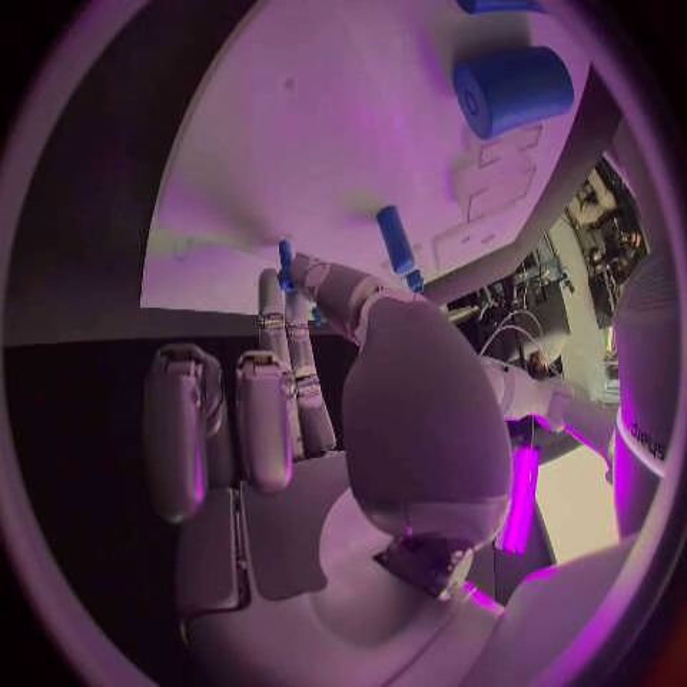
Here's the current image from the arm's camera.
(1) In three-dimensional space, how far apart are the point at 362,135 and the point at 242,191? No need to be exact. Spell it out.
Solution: Sixty-nine millimetres.
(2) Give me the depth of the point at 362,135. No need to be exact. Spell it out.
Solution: Seventy-six millimetres.
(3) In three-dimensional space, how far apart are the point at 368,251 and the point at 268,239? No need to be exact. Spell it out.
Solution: One hundred three millimetres.
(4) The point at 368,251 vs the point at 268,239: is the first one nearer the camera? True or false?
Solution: False.
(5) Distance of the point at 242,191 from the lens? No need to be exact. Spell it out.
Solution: Eighty-five millimetres.
